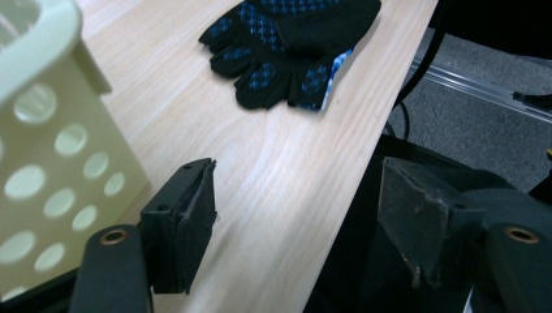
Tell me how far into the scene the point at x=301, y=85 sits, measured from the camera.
approx. 0.160 m
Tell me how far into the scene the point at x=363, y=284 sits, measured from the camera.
approx. 0.228 m
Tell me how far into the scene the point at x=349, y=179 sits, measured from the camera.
approx. 0.139 m
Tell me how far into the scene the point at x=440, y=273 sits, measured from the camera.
approx. 0.069 m
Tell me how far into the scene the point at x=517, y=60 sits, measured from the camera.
approx. 1.129 m
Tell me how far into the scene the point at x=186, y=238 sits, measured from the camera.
approx. 0.070 m
